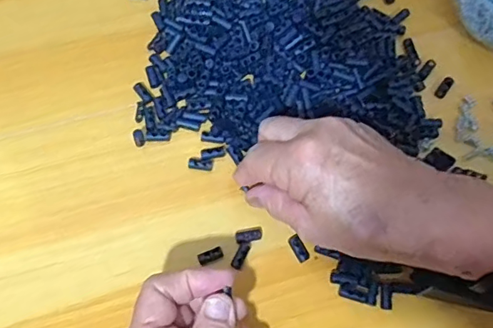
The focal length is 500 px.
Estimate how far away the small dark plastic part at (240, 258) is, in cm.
36.0
